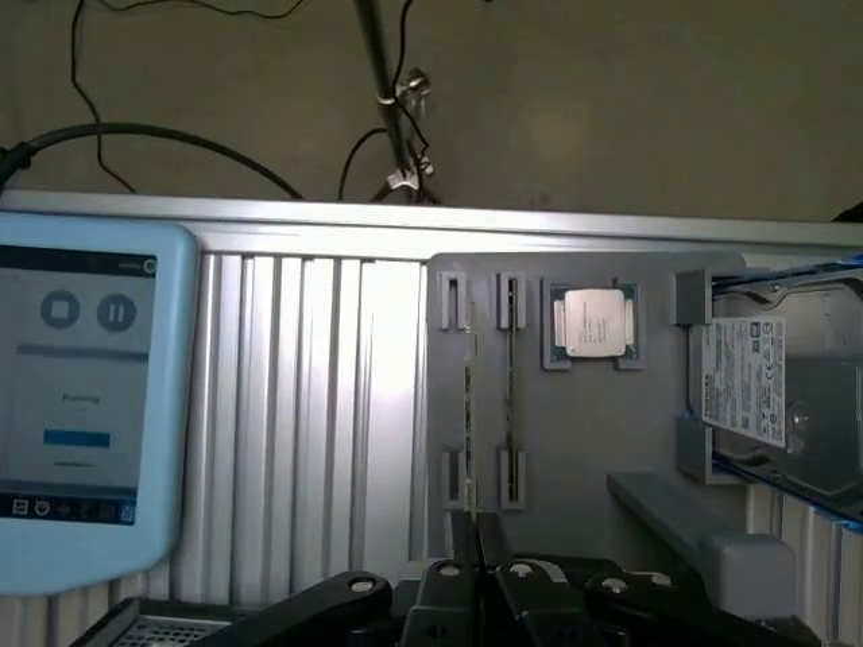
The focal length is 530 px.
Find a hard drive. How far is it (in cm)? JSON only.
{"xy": [757, 392], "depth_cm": 26.7}
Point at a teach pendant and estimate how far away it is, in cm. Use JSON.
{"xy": [81, 403], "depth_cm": 31.8}
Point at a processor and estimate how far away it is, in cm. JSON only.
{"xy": [589, 324], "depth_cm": 33.1}
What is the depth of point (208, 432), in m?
0.350
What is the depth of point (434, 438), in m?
0.345
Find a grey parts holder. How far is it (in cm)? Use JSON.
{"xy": [580, 430], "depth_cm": 34.4}
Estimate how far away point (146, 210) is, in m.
0.347
